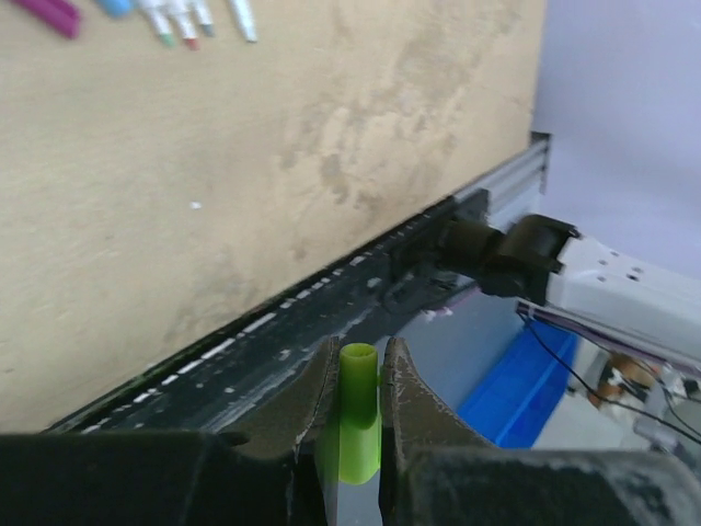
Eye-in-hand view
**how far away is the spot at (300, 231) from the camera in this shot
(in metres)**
0.392m.

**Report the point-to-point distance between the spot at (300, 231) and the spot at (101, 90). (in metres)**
0.175m.

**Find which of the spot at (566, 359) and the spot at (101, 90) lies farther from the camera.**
The spot at (566, 359).

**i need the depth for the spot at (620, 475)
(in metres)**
0.031m.

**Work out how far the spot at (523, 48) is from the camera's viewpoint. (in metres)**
0.577m.

